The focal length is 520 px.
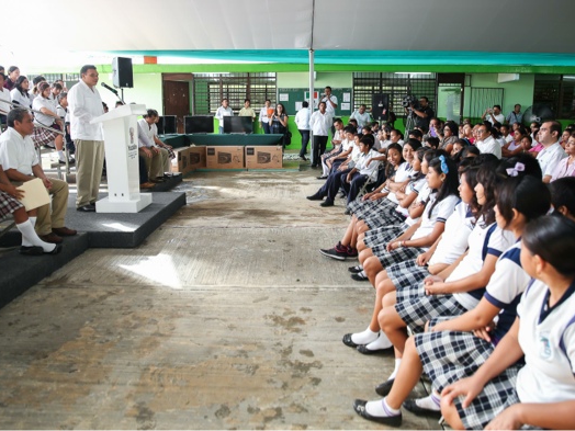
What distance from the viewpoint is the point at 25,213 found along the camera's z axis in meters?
3.35

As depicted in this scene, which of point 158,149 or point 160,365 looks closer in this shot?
point 160,365

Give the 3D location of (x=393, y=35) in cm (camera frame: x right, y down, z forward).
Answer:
(166, -282, 816)

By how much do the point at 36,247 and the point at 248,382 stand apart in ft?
6.59

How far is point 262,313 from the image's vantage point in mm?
2752

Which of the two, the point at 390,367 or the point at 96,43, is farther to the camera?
the point at 96,43

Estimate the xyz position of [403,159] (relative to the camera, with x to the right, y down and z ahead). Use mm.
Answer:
(1027, -496, 4626)

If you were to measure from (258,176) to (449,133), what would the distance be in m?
3.13

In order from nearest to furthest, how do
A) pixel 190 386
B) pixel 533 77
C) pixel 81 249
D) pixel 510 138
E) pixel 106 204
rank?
pixel 190 386, pixel 81 249, pixel 106 204, pixel 510 138, pixel 533 77

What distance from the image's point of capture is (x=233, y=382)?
2.06 meters

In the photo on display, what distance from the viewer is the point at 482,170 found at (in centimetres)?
204

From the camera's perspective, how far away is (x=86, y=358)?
2.26m

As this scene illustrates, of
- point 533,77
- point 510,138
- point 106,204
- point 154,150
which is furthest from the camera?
point 533,77

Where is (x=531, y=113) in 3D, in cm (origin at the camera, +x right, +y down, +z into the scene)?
(576, -241, 1226)

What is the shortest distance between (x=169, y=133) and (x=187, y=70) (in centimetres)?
319

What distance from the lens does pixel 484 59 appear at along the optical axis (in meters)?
9.53

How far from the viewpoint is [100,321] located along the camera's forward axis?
104 inches

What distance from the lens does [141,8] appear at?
7445mm

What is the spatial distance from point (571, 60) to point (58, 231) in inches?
383

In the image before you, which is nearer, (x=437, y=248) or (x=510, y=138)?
(x=437, y=248)

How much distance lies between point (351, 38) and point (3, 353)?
7.24 metres

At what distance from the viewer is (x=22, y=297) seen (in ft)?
9.74

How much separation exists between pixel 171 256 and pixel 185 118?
6540 millimetres
